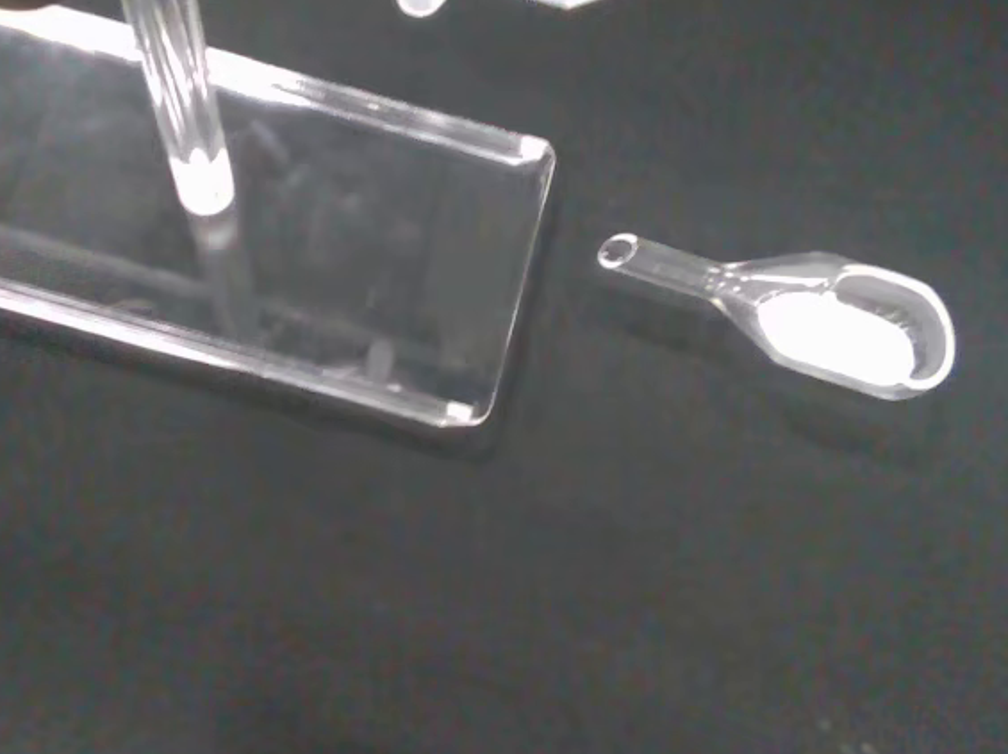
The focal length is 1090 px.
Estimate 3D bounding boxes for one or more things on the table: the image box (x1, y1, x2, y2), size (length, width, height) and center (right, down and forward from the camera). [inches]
- clear glass weighing funnel: [598, 234, 956, 399]; [4.1, 1.3, 0.9]; [3.2, -0.8, 13.0] in

